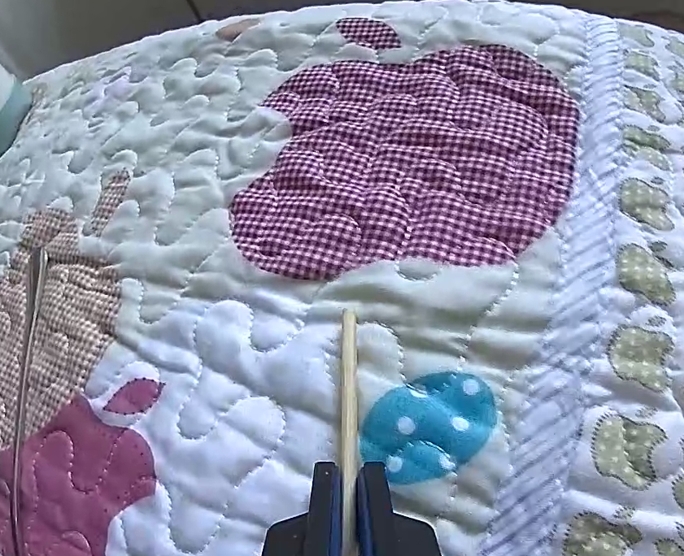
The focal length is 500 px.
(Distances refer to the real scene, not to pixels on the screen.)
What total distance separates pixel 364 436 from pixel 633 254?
93 mm

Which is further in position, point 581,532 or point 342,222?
point 342,222

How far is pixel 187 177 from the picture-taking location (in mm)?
197

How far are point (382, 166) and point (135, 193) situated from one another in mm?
107

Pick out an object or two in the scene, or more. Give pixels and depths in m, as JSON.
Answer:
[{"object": "quilted apple-patterned cloth", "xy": [252, 296], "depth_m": 0.158}]

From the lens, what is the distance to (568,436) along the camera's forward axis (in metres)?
0.11

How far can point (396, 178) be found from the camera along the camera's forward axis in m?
0.17

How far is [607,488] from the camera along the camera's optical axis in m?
0.10

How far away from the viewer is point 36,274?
19.9 cm

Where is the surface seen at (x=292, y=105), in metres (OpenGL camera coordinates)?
(-0.020, 0.073, -0.202)

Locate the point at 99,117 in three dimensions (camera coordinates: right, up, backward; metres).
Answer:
(-0.132, 0.093, -0.245)

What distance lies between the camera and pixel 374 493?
0.10m

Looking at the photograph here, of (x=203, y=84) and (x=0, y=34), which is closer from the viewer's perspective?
(x=203, y=84)

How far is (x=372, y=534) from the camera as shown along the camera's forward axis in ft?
0.28

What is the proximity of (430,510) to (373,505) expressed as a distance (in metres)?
0.02

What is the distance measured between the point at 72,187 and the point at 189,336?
4.88 inches

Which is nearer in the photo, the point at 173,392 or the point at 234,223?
the point at 173,392

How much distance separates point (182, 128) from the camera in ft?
0.71
